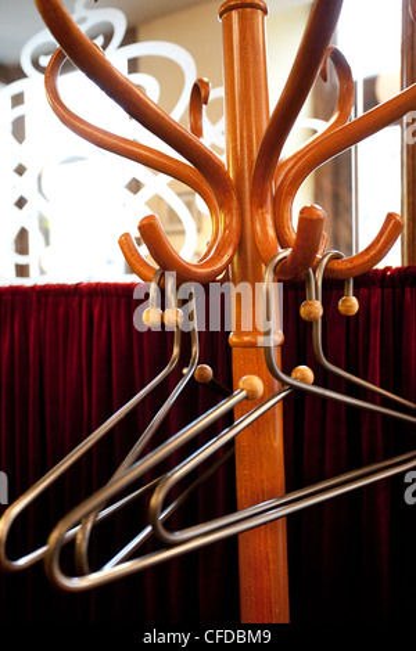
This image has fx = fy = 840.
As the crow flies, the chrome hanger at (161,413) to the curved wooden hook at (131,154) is 27.8 cm.
